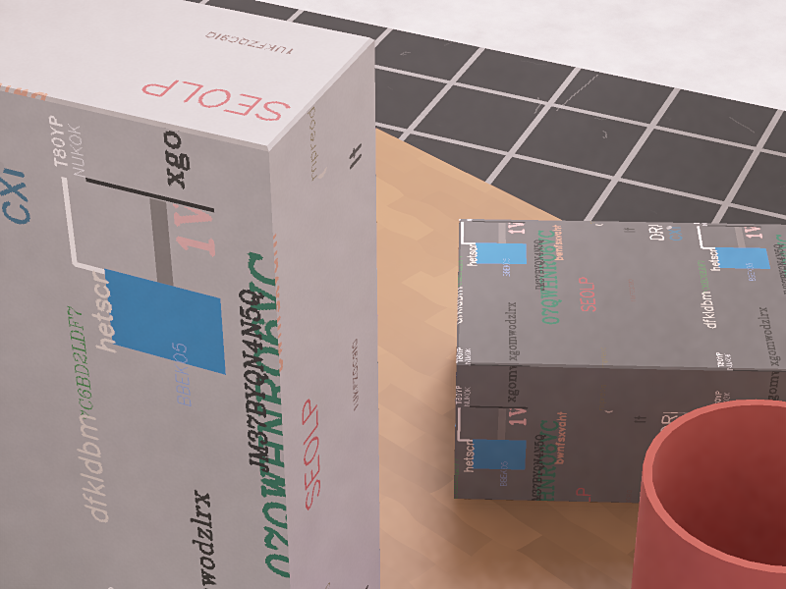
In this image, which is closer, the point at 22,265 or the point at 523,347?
the point at 22,265

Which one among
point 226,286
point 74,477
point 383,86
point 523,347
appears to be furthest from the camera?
point 383,86

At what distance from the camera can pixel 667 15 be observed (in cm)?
263.7

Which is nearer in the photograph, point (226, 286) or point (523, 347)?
point (226, 286)

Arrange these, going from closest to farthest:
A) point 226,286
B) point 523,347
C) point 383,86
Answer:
point 226,286 → point 523,347 → point 383,86

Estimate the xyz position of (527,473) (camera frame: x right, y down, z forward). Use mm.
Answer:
(52, 70, 728)

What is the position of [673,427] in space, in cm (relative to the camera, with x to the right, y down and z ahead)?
(9.3, 4.4, 62.3)

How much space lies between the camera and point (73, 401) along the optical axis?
18.17 inches

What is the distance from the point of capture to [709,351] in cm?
70.3

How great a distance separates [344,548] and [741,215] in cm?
45.8

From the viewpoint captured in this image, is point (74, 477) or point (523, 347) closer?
point (74, 477)

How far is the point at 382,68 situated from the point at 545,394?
0.366 m

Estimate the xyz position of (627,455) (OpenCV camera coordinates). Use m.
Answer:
(0.090, 0.062, 0.721)

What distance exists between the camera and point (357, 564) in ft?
1.676

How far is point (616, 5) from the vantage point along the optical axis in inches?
104.83

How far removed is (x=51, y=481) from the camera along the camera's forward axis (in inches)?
18.97

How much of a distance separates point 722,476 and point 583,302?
107mm

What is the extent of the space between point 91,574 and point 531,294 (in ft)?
0.929

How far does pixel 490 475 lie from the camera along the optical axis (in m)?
0.729

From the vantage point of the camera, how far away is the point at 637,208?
35.83 inches

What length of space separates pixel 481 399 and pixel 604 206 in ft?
0.757

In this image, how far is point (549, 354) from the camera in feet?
2.304

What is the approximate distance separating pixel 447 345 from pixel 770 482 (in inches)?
8.05
